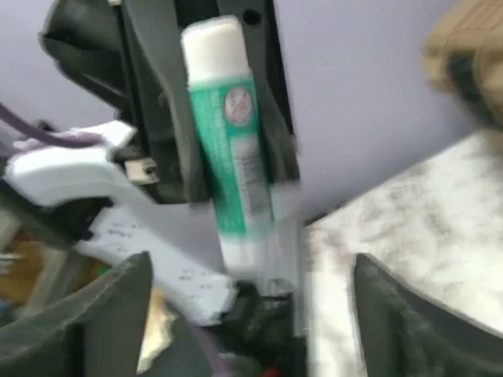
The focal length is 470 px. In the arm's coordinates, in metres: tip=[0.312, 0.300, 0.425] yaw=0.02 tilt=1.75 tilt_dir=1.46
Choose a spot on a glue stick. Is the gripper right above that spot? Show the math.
Glue stick: pixel (221, 84)
Where the gripper would land: (255, 262)
Offset right in the picture ≈ 0.023 m (as if seen from straight overhead; perspective puts the point's pixel left of the landing spot)
Offset up in the picture ≈ 0.018 m
Picture right, in the arm's axes = (cos(yaw), sin(yaw)) = (cos(0.02), sin(0.02)) = (1.000, 0.020)
Picture up, in the arm's axes = (-sin(yaw), cos(yaw)) = (-0.020, 1.000)
Move = offset right · picture right + offset up · picture up = 0.023 · (1.000, 0.020) + 0.018 · (-0.020, 1.000) = (0.023, 0.018) m
Goal = tip + move = (0.312, 0.300) + (0.023, 0.018) = (0.335, 0.318) m
Length of the move = √(0.023² + 0.018²) = 0.029 m
Lined up (within 0.02 m)? 0.029 ≥ 0.02, so no
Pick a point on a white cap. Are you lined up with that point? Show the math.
White cap: pixel (213, 45)
Where the gripper would land: (255, 262)
Offset right in the picture ≈ 0.027 m (as if seen from straight overhead; perspective puts the point's pixel left of the landing spot)
Offset up in the picture ≈ 0.022 m
Picture right, in the arm's axes = (cos(yaw), sin(yaw)) = (cos(0.02), sin(0.02)) = (1.000, 0.020)
Picture up, in the arm's axes = (-sin(yaw), cos(yaw)) = (-0.020, 1.000)
Move = offset right · picture right + offset up · picture up = 0.027 · (1.000, 0.020) + 0.022 · (-0.020, 1.000) = (0.027, 0.023) m
Goal = tip + move = (0.312, 0.300) + (0.027, 0.023) = (0.339, 0.323) m
Length of the move = √(0.027² + 0.023²) = 0.035 m
Lined up (within 0.02 m)? 0.035 ≥ 0.02, so no
